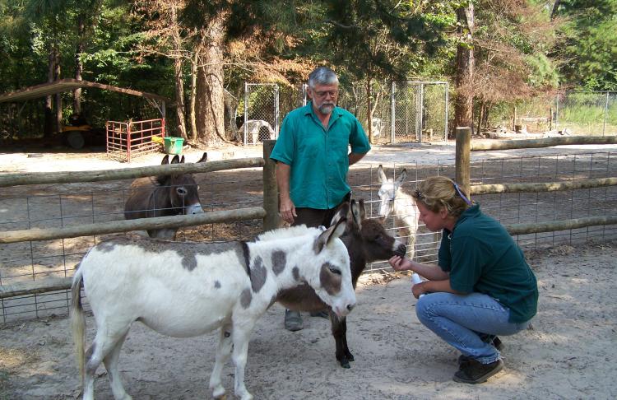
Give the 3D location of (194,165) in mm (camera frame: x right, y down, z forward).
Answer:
(-1071, -321, 5461)

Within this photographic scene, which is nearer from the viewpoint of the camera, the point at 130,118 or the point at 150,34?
the point at 150,34

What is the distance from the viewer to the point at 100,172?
515 centimetres

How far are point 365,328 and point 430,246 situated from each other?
2970mm

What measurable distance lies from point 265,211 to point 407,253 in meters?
2.34

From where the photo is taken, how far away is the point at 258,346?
479 centimetres

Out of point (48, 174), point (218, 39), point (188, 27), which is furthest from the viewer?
point (218, 39)

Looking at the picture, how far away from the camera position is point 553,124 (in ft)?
93.0

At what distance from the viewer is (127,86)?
26.9 meters

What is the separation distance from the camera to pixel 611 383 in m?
3.98

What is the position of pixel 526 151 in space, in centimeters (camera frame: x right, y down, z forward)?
(787, -176, 2092)

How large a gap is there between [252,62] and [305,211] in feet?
58.9

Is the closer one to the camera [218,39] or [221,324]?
[221,324]

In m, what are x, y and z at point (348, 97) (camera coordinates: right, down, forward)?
(1.74, -4.47, 25.38)

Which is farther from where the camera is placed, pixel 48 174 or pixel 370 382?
pixel 48 174

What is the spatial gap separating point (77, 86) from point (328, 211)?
18.3 meters

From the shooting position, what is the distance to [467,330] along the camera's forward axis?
13.1ft

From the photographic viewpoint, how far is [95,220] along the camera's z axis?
31.5 ft

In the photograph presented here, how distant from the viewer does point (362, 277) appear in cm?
649

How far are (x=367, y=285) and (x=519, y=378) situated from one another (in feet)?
7.83

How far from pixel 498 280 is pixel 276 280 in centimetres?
149

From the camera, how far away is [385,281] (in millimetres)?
6402

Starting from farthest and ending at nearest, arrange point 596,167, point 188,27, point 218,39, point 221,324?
point 218,39 → point 596,167 → point 188,27 → point 221,324
